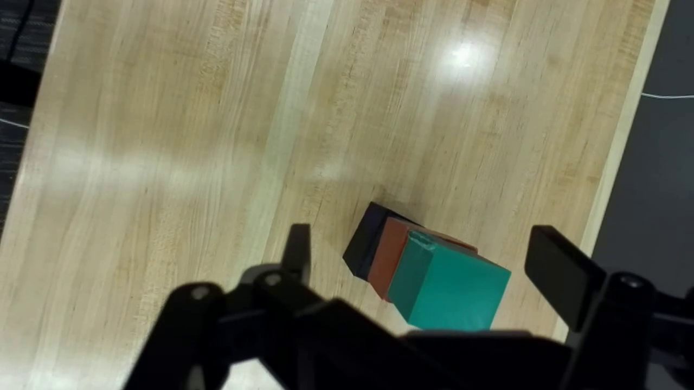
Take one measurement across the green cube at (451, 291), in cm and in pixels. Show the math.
Real size ≈ 5.9 cm
Opposite edges: (396, 270), (496, 309)
Size in the image = √((496 - 396)² + (309 - 270)²) = 107 px
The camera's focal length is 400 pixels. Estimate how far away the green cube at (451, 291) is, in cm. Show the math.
Depth = focal length · real size / size in the image = 400 · 5.9 / 107 = 22.1 cm
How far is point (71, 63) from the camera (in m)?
0.360
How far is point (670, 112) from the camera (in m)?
1.549
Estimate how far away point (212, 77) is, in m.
0.381
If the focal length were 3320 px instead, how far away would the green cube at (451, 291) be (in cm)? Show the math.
Depth = focal length · real size / size in the image = 3320 · 5.9 / 107 = 183.1 cm
